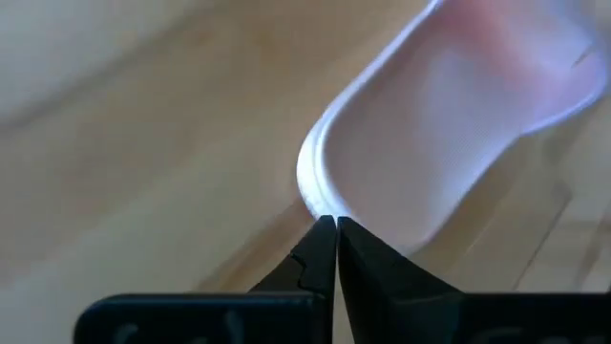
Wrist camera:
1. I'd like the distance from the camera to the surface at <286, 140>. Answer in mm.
I'd say 152 mm.
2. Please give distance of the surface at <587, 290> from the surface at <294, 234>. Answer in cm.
21.5 cm or so.
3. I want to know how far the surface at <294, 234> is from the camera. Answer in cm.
I'd estimate 14.5 cm.
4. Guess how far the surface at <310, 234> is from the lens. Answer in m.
Approximately 0.087 m.
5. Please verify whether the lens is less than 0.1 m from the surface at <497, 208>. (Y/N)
N
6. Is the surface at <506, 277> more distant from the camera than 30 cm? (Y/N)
N
